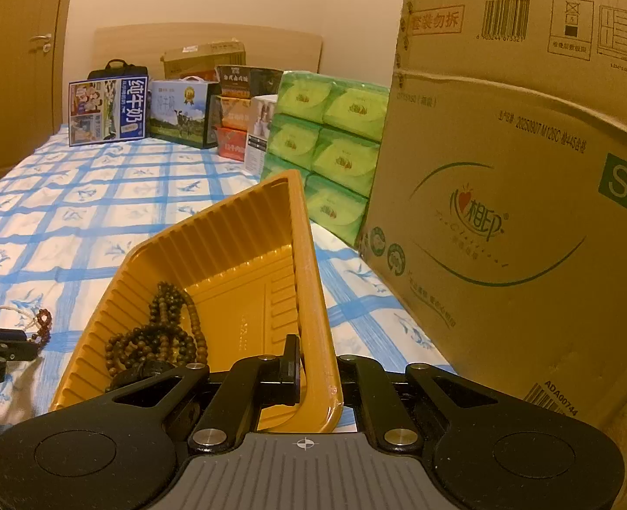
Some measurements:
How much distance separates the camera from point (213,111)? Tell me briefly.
84.6 centimeters from the camera.

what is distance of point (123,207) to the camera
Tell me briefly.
50.5 centimeters or so.

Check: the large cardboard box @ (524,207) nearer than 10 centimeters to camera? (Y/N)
N.

